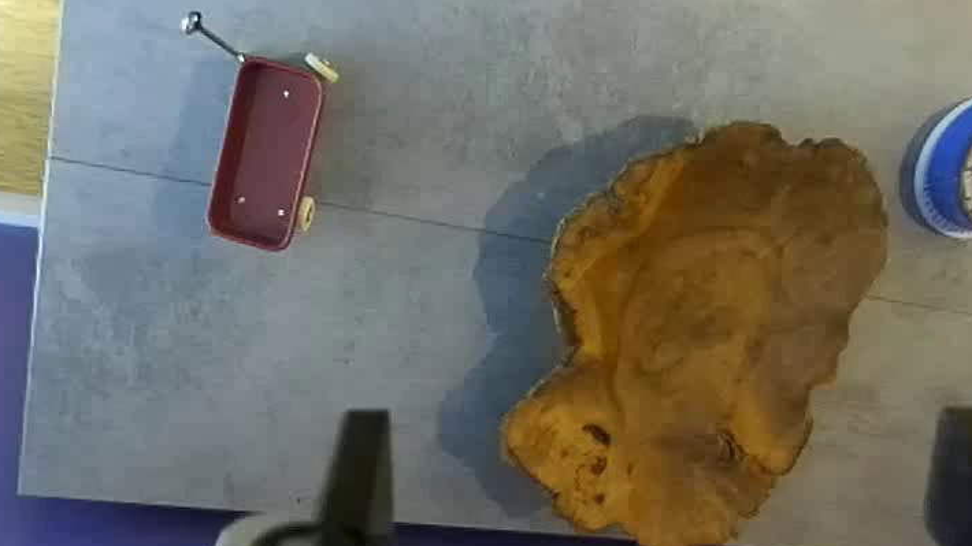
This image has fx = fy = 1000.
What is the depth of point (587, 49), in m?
0.613
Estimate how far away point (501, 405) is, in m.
0.698
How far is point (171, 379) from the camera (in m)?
0.635
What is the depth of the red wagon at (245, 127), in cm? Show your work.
True size ≈ 10.3 cm
Endpoints: (224, 238), (259, 57)
Apparent size = √((259 − 224)² + (238 − 57)²) = 184 px
Depth = focal length × true size / apparent size = 1000 × 10.3 / 184 = 56.0 cm
